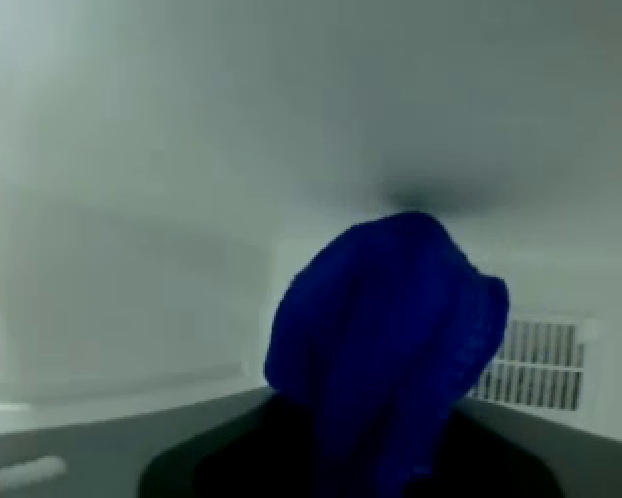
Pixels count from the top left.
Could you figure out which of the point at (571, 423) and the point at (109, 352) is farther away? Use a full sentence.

Out of the point at (571, 423) and the point at (109, 352), the one further from the camera is the point at (109, 352).

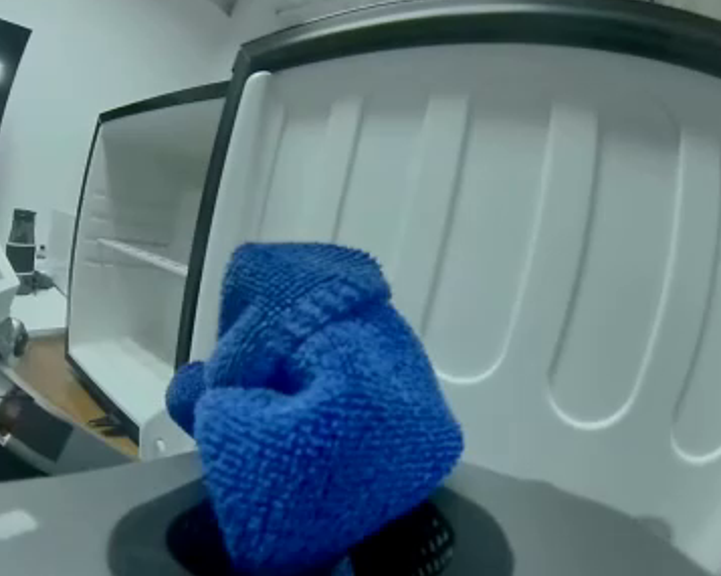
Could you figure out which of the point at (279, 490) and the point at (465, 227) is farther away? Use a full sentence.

Out of the point at (279, 490) and the point at (465, 227), the one further from the camera is the point at (465, 227).

